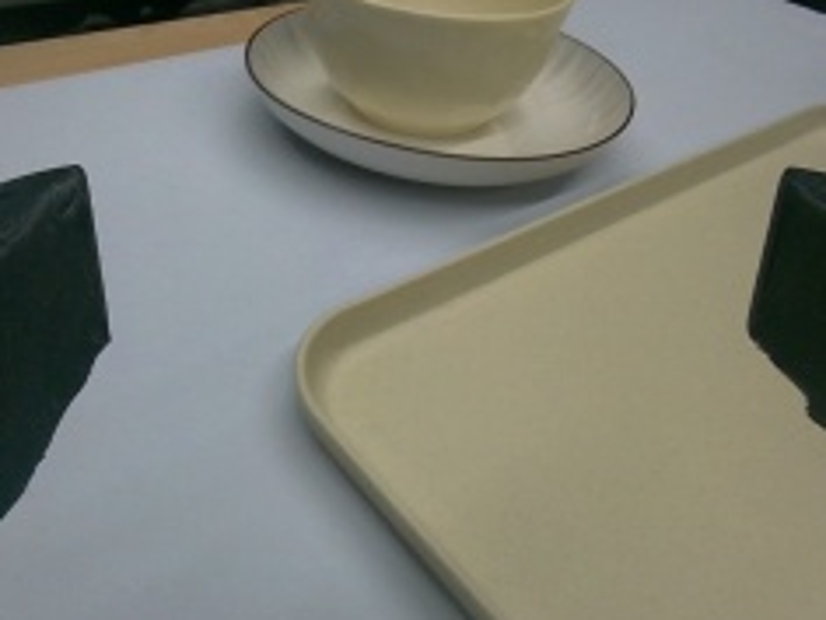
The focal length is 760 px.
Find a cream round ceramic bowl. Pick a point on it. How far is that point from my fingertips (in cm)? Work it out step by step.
Where the fingertips would meet: pixel (411, 212), depth ≈ 10.8 cm
Cream round ceramic bowl: pixel (390, 22), depth ≈ 29.3 cm
Forward = object depth − fingertip depth = 29.3 − 10.8 = 18.5 cm
Right of the fingertips ≈ 0.0 cm
Down from the fingertips ≈ -8.1 cm
Distance = √(forward² + right² + down²) = √(18.5² + 0.0² + (-8.1)²) = 20.2 cm
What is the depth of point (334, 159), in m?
0.340
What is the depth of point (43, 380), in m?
0.073
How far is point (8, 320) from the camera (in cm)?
6.7
